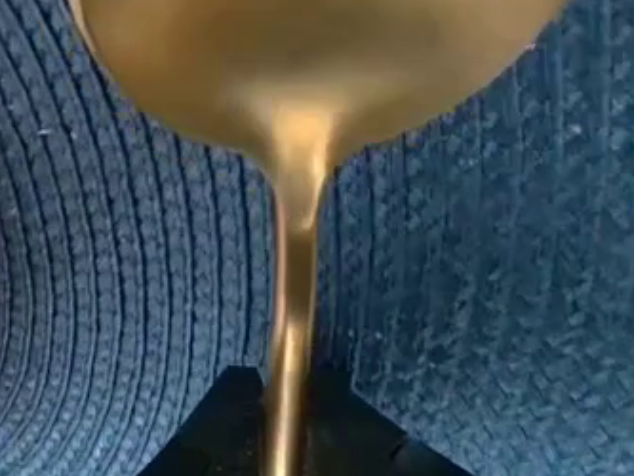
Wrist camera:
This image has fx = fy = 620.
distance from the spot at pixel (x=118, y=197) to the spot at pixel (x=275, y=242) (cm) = 3
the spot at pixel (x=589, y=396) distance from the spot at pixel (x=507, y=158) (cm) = 4
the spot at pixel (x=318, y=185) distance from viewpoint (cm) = 9
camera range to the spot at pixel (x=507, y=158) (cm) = 9
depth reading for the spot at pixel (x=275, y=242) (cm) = 10
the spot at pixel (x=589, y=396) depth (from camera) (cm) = 10
